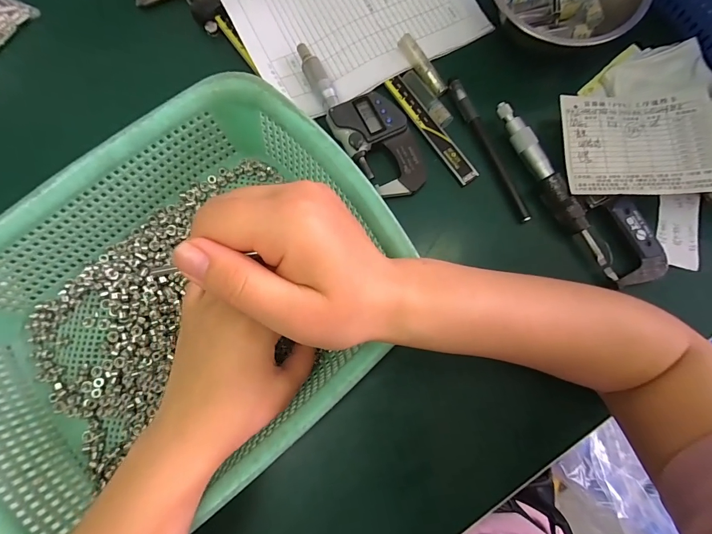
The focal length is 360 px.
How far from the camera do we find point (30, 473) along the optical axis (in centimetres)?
23.5

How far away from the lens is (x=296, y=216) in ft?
0.467

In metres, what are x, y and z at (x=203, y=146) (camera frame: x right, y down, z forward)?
(-0.118, -0.093, 0.280)

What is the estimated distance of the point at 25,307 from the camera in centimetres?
27.7

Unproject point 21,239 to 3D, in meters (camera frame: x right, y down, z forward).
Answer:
(-0.221, -0.018, 0.239)

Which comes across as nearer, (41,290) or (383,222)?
(383,222)

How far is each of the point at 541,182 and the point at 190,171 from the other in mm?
285

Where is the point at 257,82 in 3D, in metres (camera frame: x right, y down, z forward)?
(-0.067, -0.124, 0.244)

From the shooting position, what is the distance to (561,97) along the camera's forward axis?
301mm

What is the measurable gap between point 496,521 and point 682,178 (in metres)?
0.345

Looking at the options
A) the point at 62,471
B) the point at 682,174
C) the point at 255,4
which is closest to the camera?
the point at 62,471

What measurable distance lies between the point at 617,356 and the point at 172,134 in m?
0.318

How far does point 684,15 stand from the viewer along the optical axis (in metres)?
0.305

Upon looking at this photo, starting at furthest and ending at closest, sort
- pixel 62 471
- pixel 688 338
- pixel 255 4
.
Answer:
pixel 255 4 → pixel 62 471 → pixel 688 338

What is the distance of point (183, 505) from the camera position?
0.616 feet

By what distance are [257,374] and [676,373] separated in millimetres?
243

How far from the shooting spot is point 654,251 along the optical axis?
283 millimetres

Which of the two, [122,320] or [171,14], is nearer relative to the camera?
[122,320]

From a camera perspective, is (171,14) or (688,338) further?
(171,14)

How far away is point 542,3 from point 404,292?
32.7 centimetres

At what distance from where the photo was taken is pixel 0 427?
23.8 centimetres

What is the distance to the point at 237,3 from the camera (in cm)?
32.6

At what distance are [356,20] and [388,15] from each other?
0.096 ft
